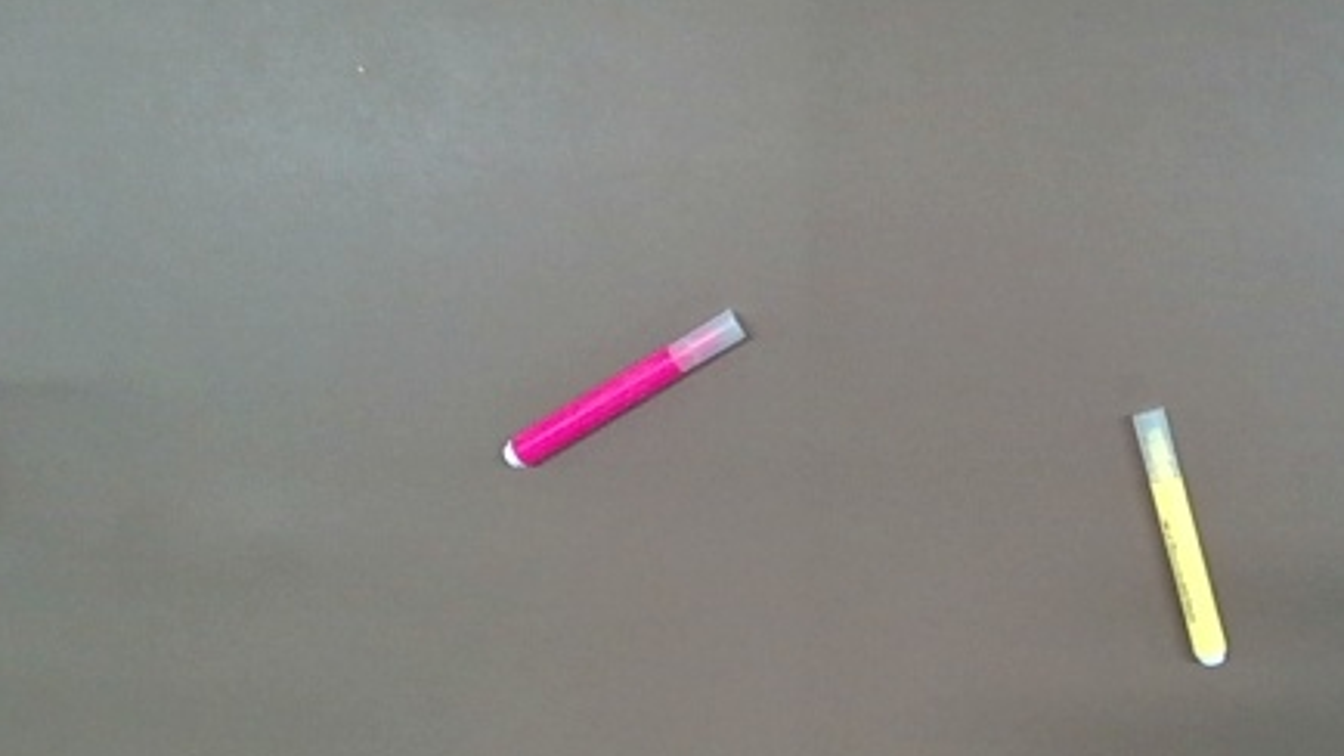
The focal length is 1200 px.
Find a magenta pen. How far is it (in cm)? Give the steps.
Location: (720, 336)
Edge pixels: (507, 461), (738, 323)
Apparent size = √((738 - 507)² + (461 - 323)²) = 269 px
Real size ≈ 13.5 cm
Distance = focal length · real size / apparent size = 1200 · 13.5 / 269 = 60.2 cm
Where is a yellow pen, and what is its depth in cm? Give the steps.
Location: (1153, 429)
Edge pixels: (1148, 413), (1214, 665)
Apparent size = √((1214 - 1148)² + (665 - 413)²) = 260 px
Real size ≈ 13.2 cm
Distance = focal length · real size / apparent size = 1200 · 13.2 / 260 = 60.9 cm
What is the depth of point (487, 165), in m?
0.58
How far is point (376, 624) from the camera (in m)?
0.61
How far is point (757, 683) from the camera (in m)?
0.61
